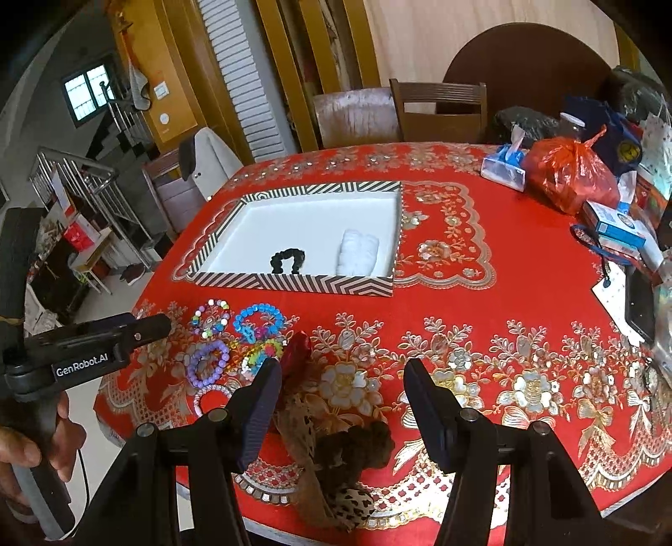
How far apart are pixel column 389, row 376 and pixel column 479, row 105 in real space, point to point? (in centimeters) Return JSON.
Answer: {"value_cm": 109.3}
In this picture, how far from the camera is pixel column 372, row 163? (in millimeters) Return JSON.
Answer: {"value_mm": 564}
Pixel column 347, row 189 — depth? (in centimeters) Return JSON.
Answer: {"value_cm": 44.7}
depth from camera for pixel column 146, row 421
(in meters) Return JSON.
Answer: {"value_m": 0.260}
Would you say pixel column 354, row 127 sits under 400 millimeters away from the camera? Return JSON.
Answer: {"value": false}
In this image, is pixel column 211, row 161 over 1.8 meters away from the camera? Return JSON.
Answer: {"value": false}
